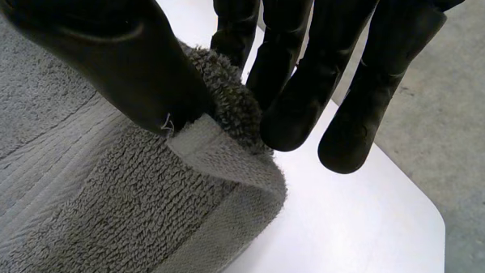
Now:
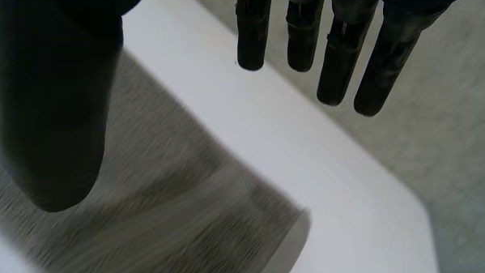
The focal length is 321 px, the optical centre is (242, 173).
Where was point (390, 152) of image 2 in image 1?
[412, 158]
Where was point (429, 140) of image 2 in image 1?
[454, 149]
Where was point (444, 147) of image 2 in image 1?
[470, 156]
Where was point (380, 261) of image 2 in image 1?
[380, 266]
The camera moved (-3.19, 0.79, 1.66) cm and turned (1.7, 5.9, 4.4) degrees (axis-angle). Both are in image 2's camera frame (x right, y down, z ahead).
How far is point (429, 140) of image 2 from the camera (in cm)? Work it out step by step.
In image 1: (454, 149)
Lens distortion: small
Without the rotation = (454, 149) rotated by (-1.7, -5.9, -4.4) degrees = (407, 146)
Shift in x = 407 - 429 = -22 px
Pixels from centre = 407 - 242 = 165 px
Depth = (focal length * move right - pixels from centre * move ahead) / shift = (321 * (-3.19) - 165 * 1.66) / (-22) = (-1023.99 - 273.9) / (-22) = -1297.89 / (-22) = 59.0 cm
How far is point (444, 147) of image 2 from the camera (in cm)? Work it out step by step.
In image 1: (470, 156)
Lens distortion: small
Without the rotation = (470, 156) rotated by (-1.7, -5.9, -4.4) degrees = (422, 151)
Shift in x = 422 - 444 = -22 px
Pixels from centre = 422 - 242 = 180 px
Depth = (focal length * move right - pixels from centre * move ahead) / shift = (321 * (-3.19) - 180 * 1.66) / (-22) = (-1023.99 - 298.8) / (-22) = -1322.79 / (-22) = 60.1 cm
